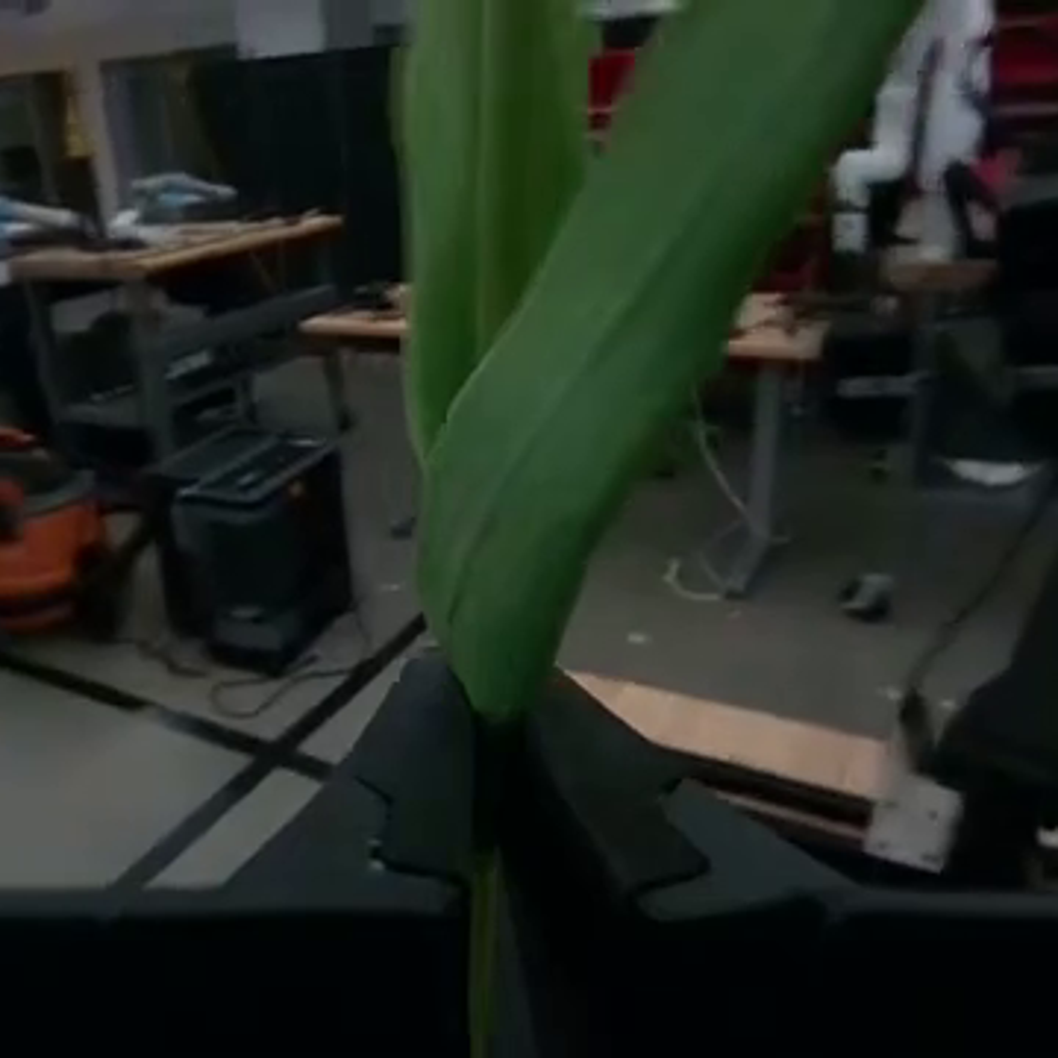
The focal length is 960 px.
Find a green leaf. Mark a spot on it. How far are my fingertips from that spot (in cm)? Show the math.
Where the fingertips would meet: at (494, 704), depth ≈ 11.0 cm
Green leaf: at (762, 72), depth ≈ 7.0 cm
Ahead = object depth - fingertip depth = 7.0 - 11.0 = -4.0 cm
Right of the fingertips ≈ 1.6 cm
Down from the fingertips ≈ -5.4 cm
Distance = √(ahead² + right² + down²) = √((-4.0)² + 1.6² + (-5.4)²) = 6.9 cm
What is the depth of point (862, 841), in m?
0.779
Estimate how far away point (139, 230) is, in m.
4.207
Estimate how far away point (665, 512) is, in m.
3.626
